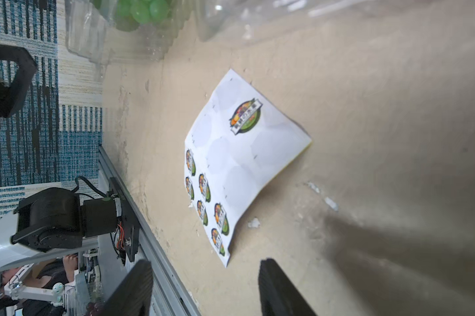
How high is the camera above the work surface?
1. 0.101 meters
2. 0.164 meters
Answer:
1
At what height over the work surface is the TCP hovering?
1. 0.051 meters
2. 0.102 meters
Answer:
1
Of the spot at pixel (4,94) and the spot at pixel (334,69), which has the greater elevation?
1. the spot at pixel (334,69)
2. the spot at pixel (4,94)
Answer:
2
